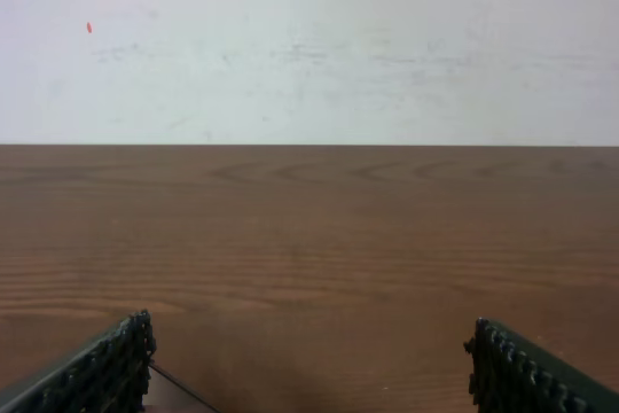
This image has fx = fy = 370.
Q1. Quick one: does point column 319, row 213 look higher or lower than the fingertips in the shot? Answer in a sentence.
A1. Point column 319, row 213 is higher in the shot.

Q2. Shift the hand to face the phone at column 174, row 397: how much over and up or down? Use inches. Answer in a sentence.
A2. The offset is 3.8 inches to the left and 6.0 inches down.

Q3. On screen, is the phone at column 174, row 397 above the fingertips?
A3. No.

